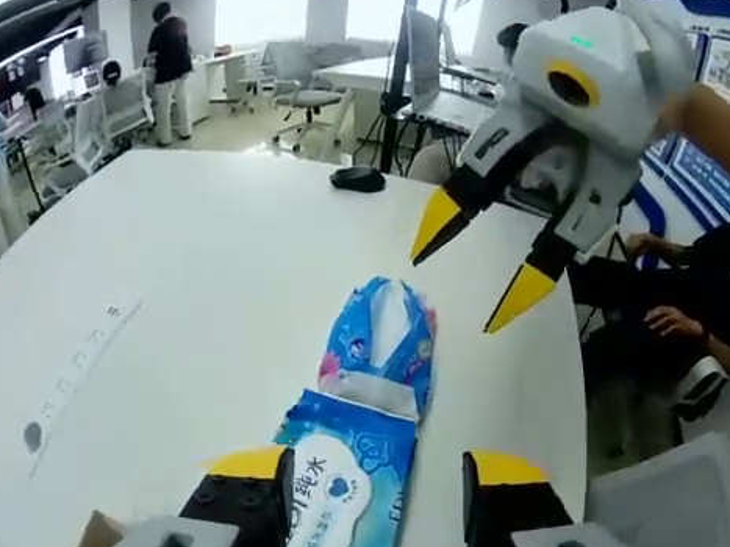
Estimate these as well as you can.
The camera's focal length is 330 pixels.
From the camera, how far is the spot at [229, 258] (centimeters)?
Its depth is about 43.3 centimeters.

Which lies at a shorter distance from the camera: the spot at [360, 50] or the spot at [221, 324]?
The spot at [221, 324] is in front.

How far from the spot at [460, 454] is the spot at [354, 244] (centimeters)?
That's roughly 31.1 centimeters.

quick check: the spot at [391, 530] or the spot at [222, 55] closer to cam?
The spot at [391, 530] sits closer.

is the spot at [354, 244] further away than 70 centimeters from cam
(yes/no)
no

